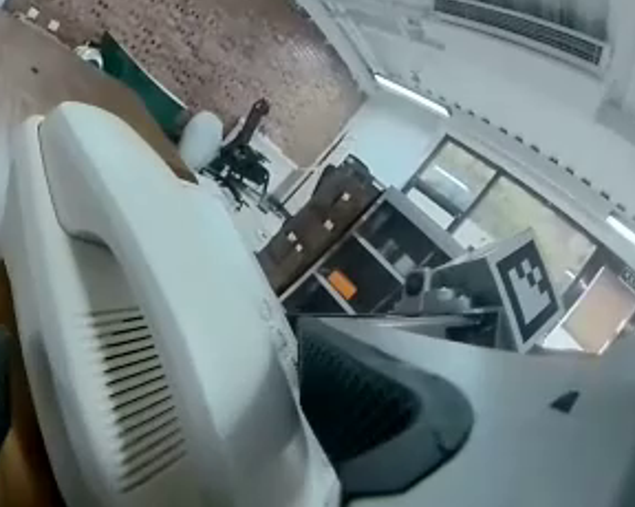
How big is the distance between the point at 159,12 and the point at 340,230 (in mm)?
2738

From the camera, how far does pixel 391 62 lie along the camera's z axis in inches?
172.36

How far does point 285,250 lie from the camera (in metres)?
1.944

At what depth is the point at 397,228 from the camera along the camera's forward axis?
1.808 metres

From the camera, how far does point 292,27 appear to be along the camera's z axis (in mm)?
3532

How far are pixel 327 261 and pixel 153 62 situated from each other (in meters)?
2.695

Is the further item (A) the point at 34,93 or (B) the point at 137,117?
(B) the point at 137,117

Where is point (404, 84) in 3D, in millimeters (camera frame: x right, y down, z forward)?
(1302, -2137, 4387)

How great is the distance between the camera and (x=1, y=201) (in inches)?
5.19

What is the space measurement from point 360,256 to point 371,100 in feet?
13.473

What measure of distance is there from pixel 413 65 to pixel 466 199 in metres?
1.847

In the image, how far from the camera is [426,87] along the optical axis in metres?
4.525

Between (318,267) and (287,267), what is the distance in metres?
0.168

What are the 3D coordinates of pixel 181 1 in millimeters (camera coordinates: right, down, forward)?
(-1138, -2478, 2488)

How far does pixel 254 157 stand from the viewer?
341.2 centimetres

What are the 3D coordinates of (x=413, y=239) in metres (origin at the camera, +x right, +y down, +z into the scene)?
(0.475, -0.061, 1.801)

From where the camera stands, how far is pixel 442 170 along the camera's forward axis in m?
4.869

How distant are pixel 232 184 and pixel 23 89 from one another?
3.423 meters

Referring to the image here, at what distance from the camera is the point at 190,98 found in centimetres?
330.5
